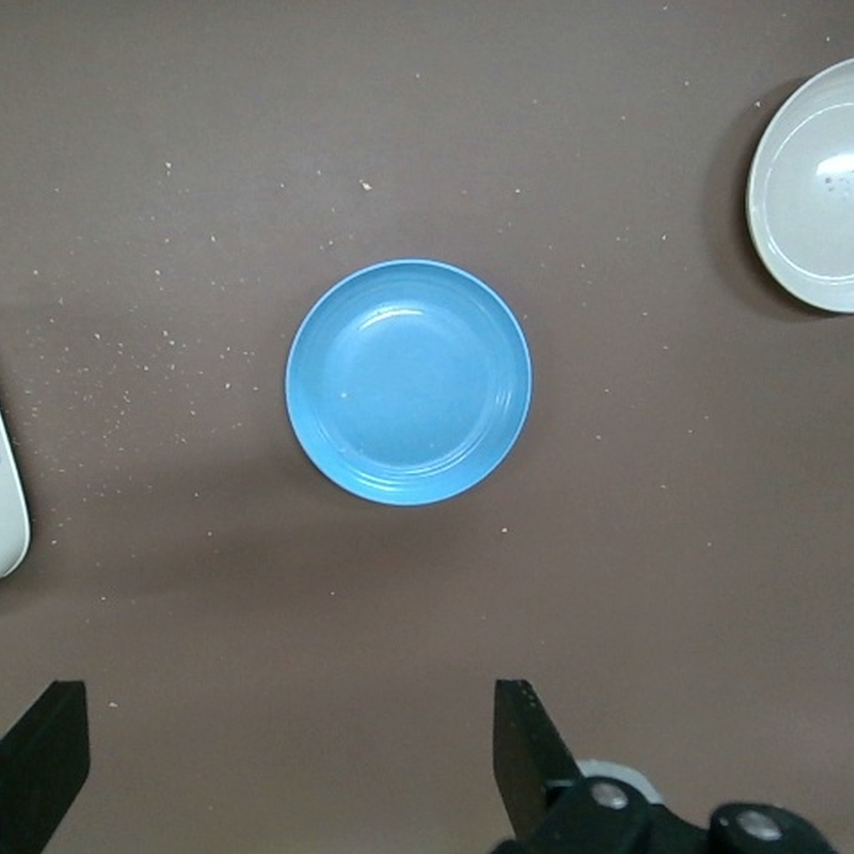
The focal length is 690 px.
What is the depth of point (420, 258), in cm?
55.8
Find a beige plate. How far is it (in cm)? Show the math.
Pixel: (835, 182)
Edges: (822, 72), (822, 308)
Size in the image = 308 - 72 = 236 px
Actual size ≈ 18.1 cm
Depth = focal length × actual size / size in the image = 690 × 18.1 / 236 = 52.9 cm
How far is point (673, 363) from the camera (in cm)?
58.8
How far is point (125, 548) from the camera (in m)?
0.585
